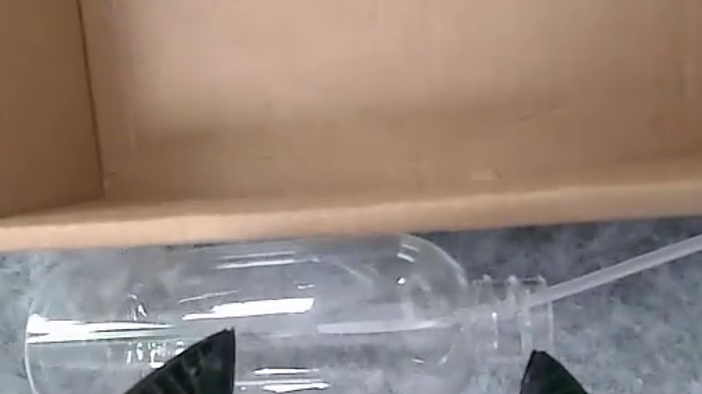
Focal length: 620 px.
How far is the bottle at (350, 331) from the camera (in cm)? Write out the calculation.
Actual size ≈ 14.8 cm
Opposite edges: (24, 347), (550, 322)
Apparent size = √((550 − 24)² + (347 − 322)²) = 527 px
Depth = focal length × actual size ÷ apparent size = 620 × 14.8 ÷ 527 = 17.4 cm
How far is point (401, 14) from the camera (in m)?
0.153
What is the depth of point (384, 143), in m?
0.158
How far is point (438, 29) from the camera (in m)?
0.151
